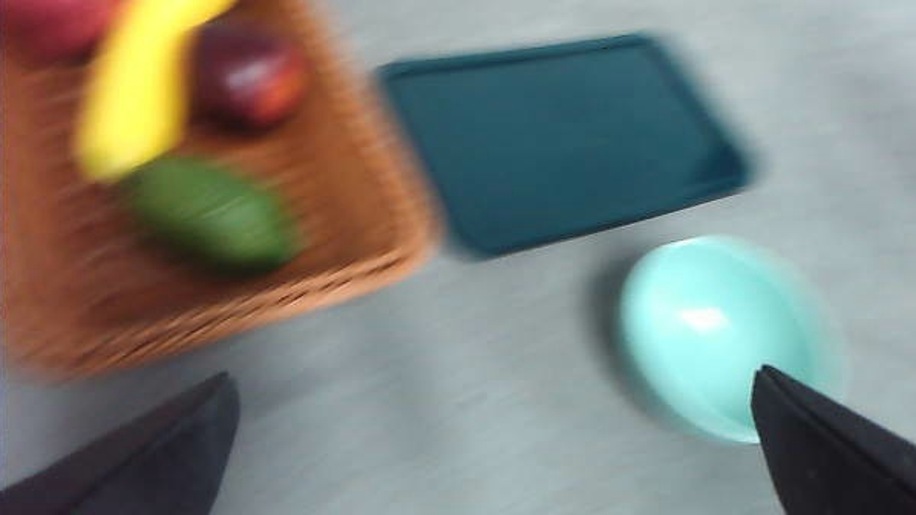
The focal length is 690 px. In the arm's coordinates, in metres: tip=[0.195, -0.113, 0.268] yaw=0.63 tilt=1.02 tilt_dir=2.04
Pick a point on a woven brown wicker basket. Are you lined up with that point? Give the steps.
Woven brown wicker basket: at (97, 298)
Going straight down, the gripper lands: below the picture
Error right in the picture: about -0.148 m
Error up in the picture: about 0.128 m
Picture right, in the arm's axes = (cos(yaw), sin(yaw)) = (cos(0.63), sin(0.63)) = (0.808, 0.589)
Picture up, in the arm's axes = (-sin(yaw), cos(yaw)) = (-0.589, 0.808)
Move = error right * picture right + error up * picture up = -0.148 * (0.808, 0.589) + 0.128 * (-0.589, 0.808) = (-0.195, 0.016) m
New position = tip + move = (0.195, -0.113) + (-0.195, 0.016) = (0.000, -0.097) m
Length of the move = sqrt((-0.195)^2 + 0.016^2) = 0.196 m
Lined up (within 0.02 m)? 0.196 >= 0.02, so no
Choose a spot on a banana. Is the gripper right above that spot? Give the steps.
Banana: at (135, 109)
Going straight down, the gripper lands: below the picture
Error right in the picture: about -0.151 m
Error up in the picture: about 0.219 m
Picture right, in the arm's axes = (cos(yaw), sin(yaw)) = (cos(0.63), sin(0.63)) = (0.808, 0.589)
Picture up, in the arm's axes = (-sin(yaw), cos(yaw)) = (-0.589, 0.808)
Move = error right * picture right + error up * picture up = -0.151 * (0.808, 0.589) + 0.219 * (-0.589, 0.808) = (-0.251, 0.088) m
New position = tip + move = (0.195, -0.113) + (-0.251, 0.088) = (-0.056, -0.025) m
Length of the move = sqrt((-0.251)^2 + 0.088^2) = 0.266 m
Lined up (within 0.02 m)? 0.266 >= 0.02, so no
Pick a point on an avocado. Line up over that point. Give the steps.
Avocado: at (213, 213)
Going straight down, the gripper lands: below the picture
Error right in the picture: about -0.097 m
Error up in the picture: about 0.155 m
Picture right, in the arm's axes = (cos(yaw), sin(yaw)) = (cos(0.63), sin(0.63)) = (0.808, 0.589)
Picture up, in the arm's axes = (-sin(yaw), cos(yaw)) = (-0.589, 0.808)
Move = error right * picture right + error up * picture up = -0.097 * (0.808, 0.589) + 0.155 * (-0.589, 0.808) = (-0.170, 0.068) m
New position = tip + move = (0.195, -0.113) + (-0.170, 0.068) = (0.025, -0.045) m
Length of the move = sqrt((-0.170)^2 + 0.068^2) = 0.183 m
Lined up before the move (within 0.02 m)? 0.183 >= 0.02, so no
